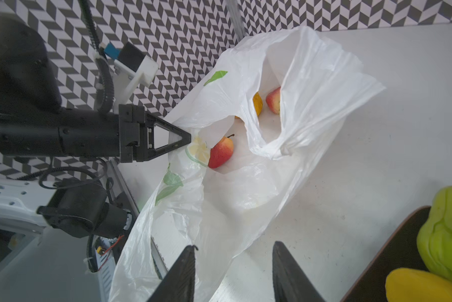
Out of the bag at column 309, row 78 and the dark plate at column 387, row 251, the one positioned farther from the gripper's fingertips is the dark plate.
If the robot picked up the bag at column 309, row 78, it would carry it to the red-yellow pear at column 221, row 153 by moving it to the left in the frame.
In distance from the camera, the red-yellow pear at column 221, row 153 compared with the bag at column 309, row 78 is farther.
